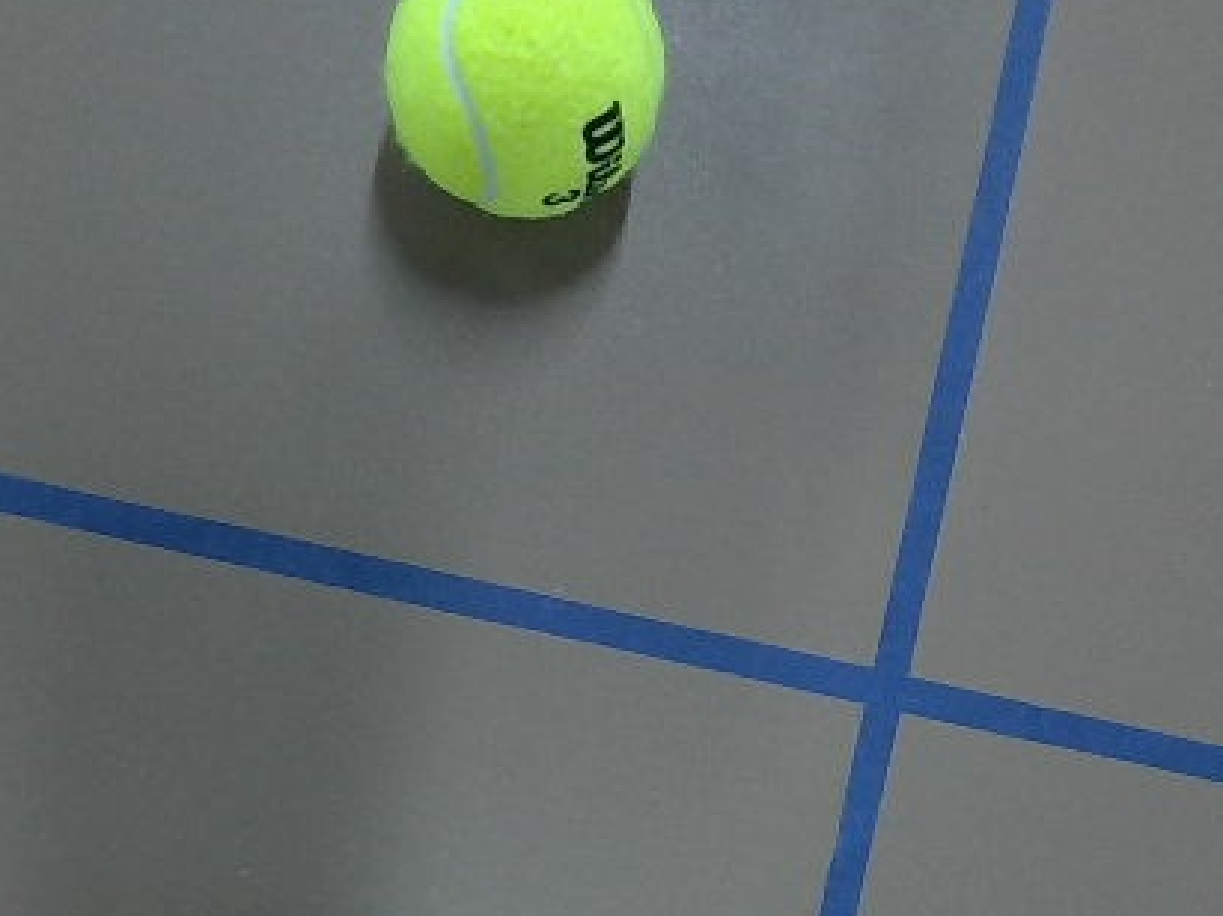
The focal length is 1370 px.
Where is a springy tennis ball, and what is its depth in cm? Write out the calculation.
Location: (522, 43)
Edges: (385, 69), (662, 69)
Size in pixels = 662 − 385 = 277 px
Actual size ≈ 6.6 cm
Depth = focal length × actual size / size in pixels = 1370 × 6.6 / 277 = 32.6 cm
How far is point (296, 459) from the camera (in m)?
0.364
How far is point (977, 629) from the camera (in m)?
0.378
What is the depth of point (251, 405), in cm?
36.4
